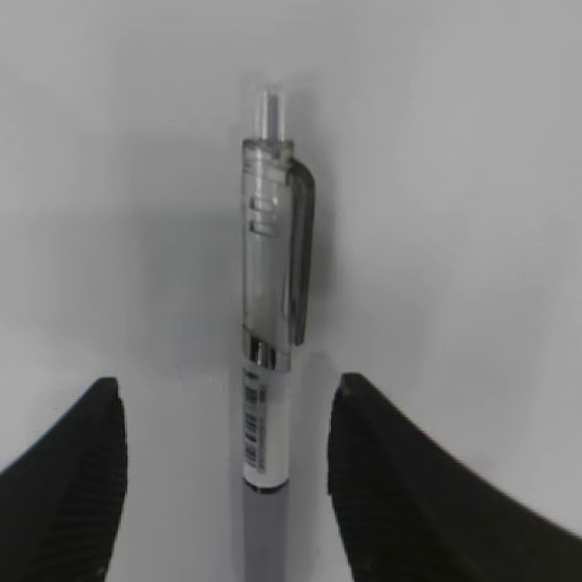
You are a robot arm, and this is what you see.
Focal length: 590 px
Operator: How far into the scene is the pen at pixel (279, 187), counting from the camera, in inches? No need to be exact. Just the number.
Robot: 5
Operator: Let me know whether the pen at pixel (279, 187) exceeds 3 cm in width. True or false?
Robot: False.
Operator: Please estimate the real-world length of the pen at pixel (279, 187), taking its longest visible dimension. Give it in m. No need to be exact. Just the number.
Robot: 0.10
